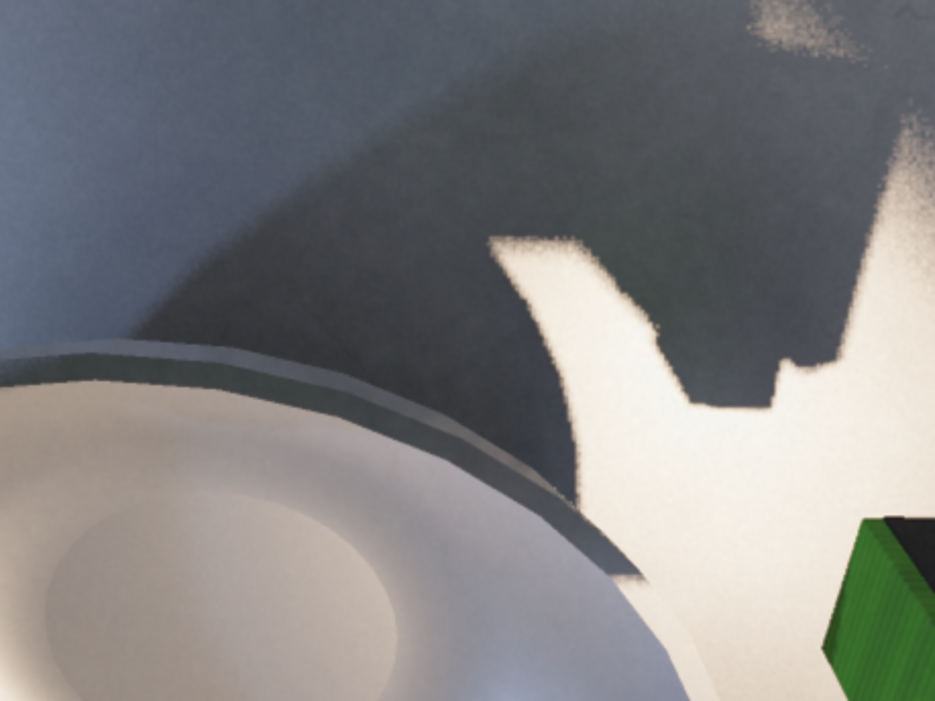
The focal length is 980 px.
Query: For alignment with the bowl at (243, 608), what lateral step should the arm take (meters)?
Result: Around 0.022 meters left.
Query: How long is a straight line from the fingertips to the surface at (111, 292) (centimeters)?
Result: About 5.4 centimeters from the surface at (111, 292).
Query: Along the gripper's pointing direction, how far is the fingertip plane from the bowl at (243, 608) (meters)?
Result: 0.027 meters.
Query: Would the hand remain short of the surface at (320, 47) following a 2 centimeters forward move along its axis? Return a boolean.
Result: true
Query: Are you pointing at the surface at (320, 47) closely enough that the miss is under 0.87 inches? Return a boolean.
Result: false
